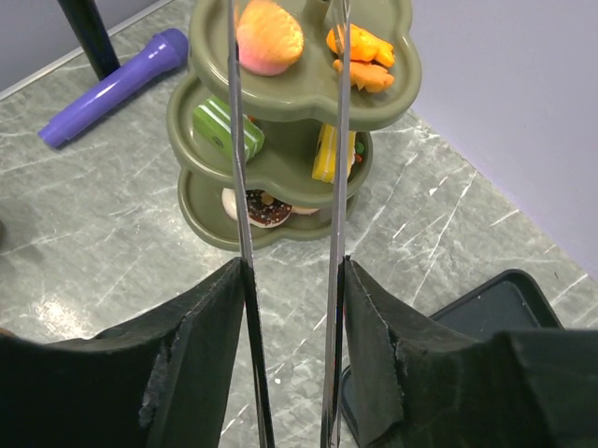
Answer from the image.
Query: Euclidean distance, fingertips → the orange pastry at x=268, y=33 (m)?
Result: 0.186 m.
